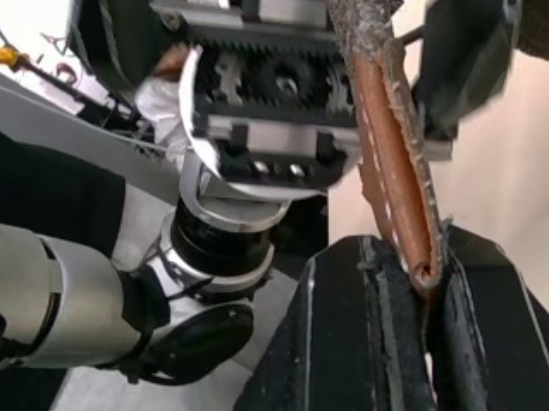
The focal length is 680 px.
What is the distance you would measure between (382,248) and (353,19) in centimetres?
4.1

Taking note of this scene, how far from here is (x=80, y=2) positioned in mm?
183

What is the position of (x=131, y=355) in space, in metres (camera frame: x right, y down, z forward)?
(-0.079, 0.084, 0.398)

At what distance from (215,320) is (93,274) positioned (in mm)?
75

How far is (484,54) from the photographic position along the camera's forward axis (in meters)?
0.134

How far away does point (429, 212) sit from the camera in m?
0.080

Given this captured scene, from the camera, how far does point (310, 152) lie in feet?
0.700

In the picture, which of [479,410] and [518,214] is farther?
[518,214]

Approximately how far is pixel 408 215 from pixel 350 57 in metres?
0.033

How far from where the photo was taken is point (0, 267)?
12.57 inches

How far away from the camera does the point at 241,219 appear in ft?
1.198

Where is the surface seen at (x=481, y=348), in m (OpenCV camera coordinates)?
(0.020, 0.014, 0.064)

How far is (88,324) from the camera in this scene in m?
0.362

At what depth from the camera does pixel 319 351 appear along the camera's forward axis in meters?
0.065

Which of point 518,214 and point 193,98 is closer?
point 193,98

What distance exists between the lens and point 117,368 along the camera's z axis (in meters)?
0.408

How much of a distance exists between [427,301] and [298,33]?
14.5 cm

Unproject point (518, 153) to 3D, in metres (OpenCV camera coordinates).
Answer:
(0.155, -0.033, 0.412)

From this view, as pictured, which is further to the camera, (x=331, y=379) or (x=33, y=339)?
(x=33, y=339)

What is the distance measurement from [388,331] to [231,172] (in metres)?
0.152

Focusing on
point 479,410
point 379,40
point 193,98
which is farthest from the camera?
point 193,98

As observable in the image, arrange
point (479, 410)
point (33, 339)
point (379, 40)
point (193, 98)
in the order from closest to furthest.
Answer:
point (479, 410) → point (379, 40) → point (193, 98) → point (33, 339)

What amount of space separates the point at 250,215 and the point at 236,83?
6.52 inches
